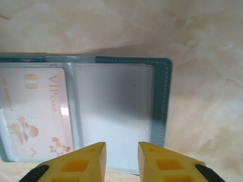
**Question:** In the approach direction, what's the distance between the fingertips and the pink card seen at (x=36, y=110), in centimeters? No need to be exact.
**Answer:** 4 cm

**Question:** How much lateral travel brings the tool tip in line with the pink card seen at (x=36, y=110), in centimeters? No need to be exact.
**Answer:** left by 7 cm

